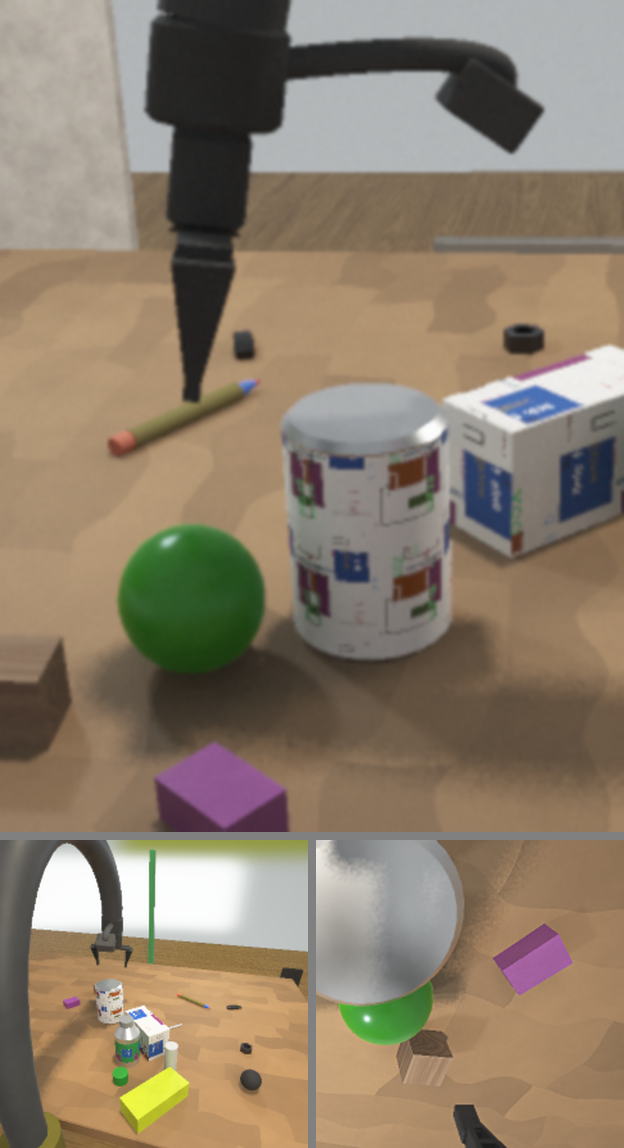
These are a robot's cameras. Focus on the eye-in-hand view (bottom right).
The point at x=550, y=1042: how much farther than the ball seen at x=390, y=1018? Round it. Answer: about 16 cm
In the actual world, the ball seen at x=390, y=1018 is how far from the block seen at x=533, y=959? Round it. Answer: about 12 cm
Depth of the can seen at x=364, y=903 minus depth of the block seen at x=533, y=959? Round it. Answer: about -16 cm
